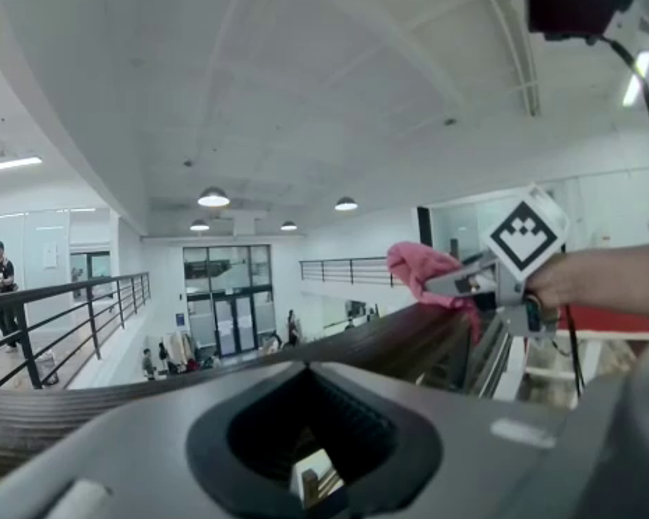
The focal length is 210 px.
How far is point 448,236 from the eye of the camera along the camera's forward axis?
555.5cm

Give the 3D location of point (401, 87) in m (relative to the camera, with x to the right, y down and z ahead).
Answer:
(1.228, -2.588, 2.588)

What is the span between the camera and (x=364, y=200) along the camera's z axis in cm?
555.0

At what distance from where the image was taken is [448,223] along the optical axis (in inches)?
218.20

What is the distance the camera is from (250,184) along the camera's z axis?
540.5cm

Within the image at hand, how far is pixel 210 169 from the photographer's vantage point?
4.242 metres

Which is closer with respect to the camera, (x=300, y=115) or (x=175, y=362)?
(x=300, y=115)

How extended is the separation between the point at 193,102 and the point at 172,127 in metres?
0.700

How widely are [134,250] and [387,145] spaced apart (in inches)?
260.92

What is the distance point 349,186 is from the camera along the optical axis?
5.903 metres

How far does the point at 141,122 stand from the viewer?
2.221 metres

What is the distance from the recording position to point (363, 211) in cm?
566.3

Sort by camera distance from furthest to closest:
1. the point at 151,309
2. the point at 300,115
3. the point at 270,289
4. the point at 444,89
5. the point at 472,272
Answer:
the point at 270,289, the point at 151,309, the point at 300,115, the point at 444,89, the point at 472,272

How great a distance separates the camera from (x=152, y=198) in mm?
4593

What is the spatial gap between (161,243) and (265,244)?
385.1cm

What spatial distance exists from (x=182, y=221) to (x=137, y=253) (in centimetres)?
186.8

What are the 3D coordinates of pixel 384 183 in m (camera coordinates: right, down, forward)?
(1.518, -1.887, 5.031)

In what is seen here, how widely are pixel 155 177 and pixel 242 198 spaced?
8.799 ft

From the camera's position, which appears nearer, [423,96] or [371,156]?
[423,96]

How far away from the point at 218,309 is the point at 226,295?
586 mm

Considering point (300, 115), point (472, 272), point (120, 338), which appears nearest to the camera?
point (472, 272)

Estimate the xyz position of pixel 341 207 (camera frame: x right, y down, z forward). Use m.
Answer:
(0.386, -1.178, 4.649)

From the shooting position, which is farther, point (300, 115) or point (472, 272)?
point (300, 115)
